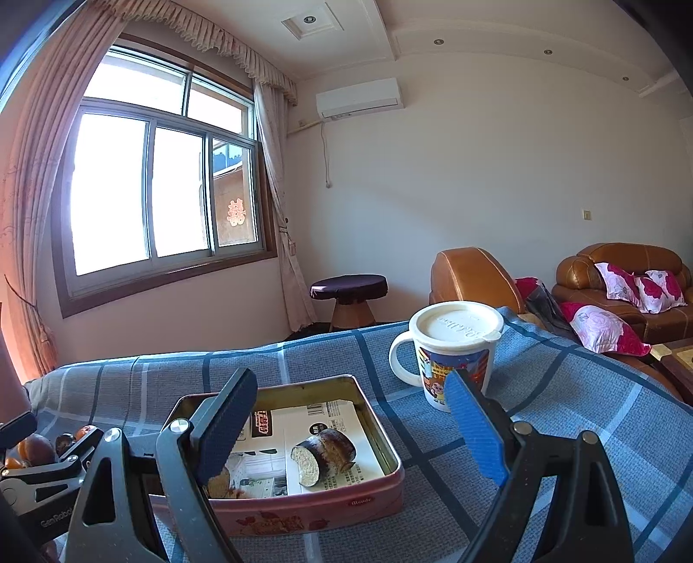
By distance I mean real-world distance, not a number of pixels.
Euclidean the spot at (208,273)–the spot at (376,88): 2.1 meters.
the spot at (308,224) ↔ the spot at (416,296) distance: 1.2 meters.
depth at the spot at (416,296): 2.4 meters.
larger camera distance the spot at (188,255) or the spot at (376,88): The spot at (376,88).
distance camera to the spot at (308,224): 2.5 meters.
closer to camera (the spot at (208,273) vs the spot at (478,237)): The spot at (208,273).
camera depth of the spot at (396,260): 2.4 meters.
